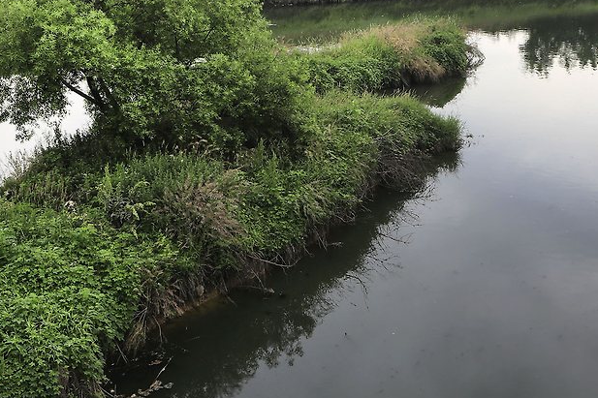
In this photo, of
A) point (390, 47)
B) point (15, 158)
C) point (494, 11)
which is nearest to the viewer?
point (15, 158)

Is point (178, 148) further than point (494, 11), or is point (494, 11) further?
point (494, 11)

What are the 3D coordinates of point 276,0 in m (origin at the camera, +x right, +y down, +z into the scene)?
(-1.21, -10.96, 42.16)

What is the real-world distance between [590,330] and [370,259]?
4.01 meters

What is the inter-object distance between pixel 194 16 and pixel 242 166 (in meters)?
2.83

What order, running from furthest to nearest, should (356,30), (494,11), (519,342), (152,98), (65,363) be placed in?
1. (494,11)
2. (356,30)
3. (152,98)
4. (519,342)
5. (65,363)

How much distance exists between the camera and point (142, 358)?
10772 mm

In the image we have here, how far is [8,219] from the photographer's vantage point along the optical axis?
36.2 feet

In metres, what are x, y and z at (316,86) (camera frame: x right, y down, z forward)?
(0.44, -2.79, 18.94)

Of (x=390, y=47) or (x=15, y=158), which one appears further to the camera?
(x=390, y=47)

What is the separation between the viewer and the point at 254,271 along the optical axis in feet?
41.1

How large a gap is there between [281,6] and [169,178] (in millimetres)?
31540

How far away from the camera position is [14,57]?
40.4 ft

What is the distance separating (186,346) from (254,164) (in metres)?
3.76

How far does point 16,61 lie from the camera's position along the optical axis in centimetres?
1252

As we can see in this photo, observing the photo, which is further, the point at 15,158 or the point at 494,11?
the point at 494,11

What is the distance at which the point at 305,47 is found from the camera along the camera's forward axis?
24.0 meters

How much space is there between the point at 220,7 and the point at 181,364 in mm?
6749

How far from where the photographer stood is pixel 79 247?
10695mm

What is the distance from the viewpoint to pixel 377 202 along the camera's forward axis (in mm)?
15966

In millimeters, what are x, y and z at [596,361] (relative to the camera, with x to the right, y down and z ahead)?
(4143, 2264, 10575)

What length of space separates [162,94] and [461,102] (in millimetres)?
12220

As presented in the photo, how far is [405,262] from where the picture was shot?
1354 cm
